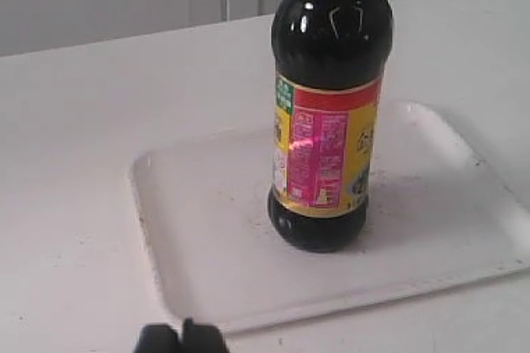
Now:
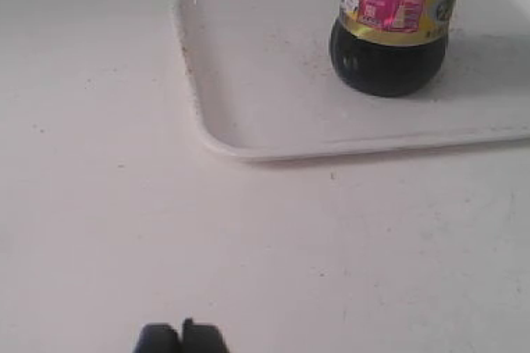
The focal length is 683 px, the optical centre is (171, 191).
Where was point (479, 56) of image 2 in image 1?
[399, 200]
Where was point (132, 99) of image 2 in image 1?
[100, 274]
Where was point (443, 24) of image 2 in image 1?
[360, 195]
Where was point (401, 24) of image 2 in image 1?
[324, 201]
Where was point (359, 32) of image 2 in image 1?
[290, 206]
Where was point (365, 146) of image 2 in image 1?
[306, 311]
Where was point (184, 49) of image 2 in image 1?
[142, 218]
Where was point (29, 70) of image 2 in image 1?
[5, 251]
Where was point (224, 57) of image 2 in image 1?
[178, 220]
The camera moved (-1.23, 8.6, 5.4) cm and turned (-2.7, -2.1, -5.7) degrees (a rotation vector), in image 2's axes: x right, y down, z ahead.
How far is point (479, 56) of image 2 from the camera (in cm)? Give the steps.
Match in image 1: (399, 200)
Lens distortion: small
Without the rotation = (399, 200) rotated by (2.7, 2.1, 5.7) degrees = (427, 192)
Shift in y = 192 - 56 = 136 px
Pixels from centre = 192 - 191 = 1 px
Depth = (focal length * move down - pixels from centre * move ahead) / shift = (683 * 8.6 - 1 * 5.4) / 136 = (5873.8 - 5.4) / 136 = 5868.4 / 136 = 43.1 cm
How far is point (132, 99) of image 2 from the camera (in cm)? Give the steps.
Match in image 1: (100, 274)
Lens distortion: small
Without the rotation = (100, 274) rotated by (2.7, 2.1, 5.7) degrees = (119, 235)
Shift in y = 235 - 99 = 136 px
Pixels from centre = 235 - 191 = 44 px
Depth = (focal length * move down - pixels from centre * move ahead) / shift = (683 * 8.6 - 44 * 5.4) / 136 = (5873.8 - 237.6) / 136 = 5636.2 / 136 = 41.4 cm
